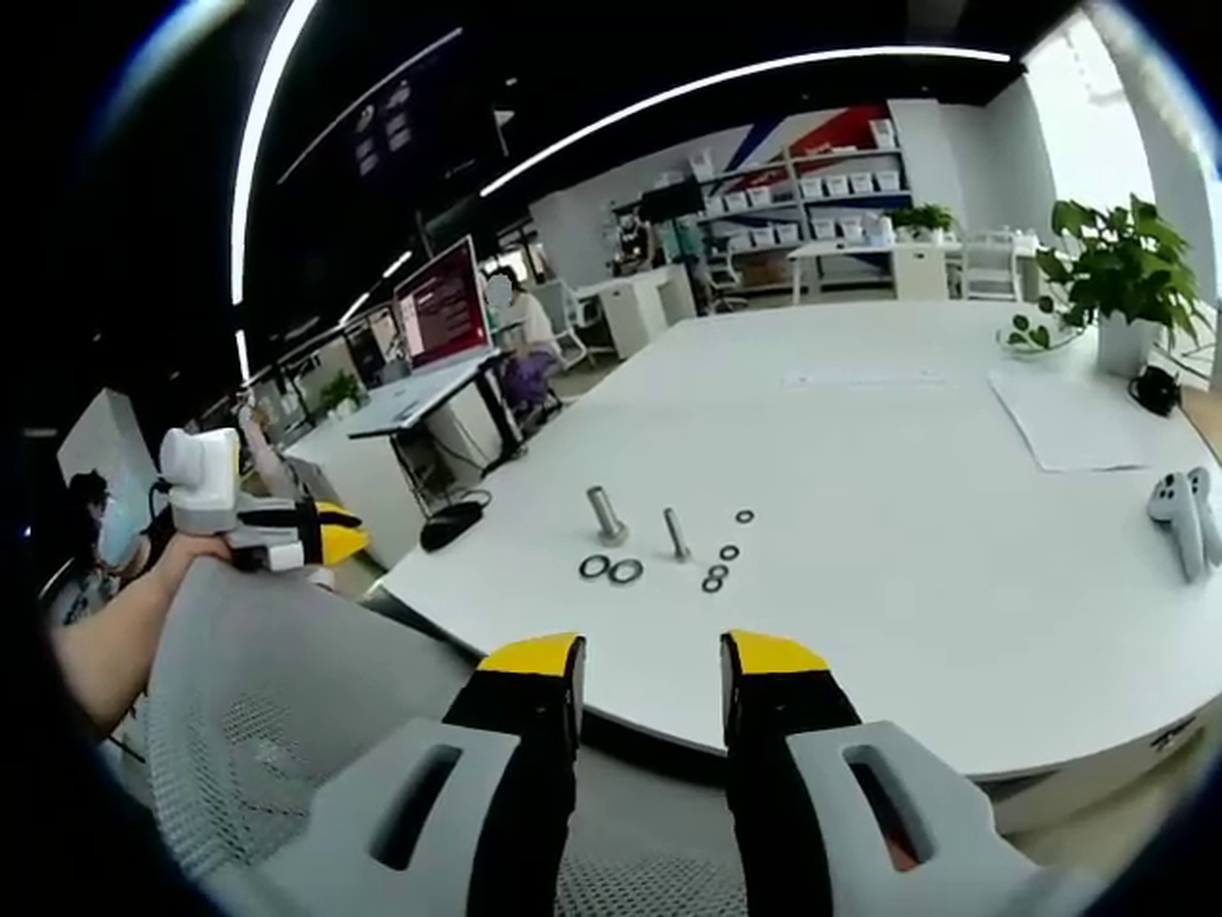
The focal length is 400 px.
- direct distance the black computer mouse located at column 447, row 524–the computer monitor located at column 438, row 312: 515 millimeters.
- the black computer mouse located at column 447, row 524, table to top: 28 millimeters.
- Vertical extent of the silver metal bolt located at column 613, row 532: 65 millimeters.
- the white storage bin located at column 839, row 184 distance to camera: 3814 millimeters.
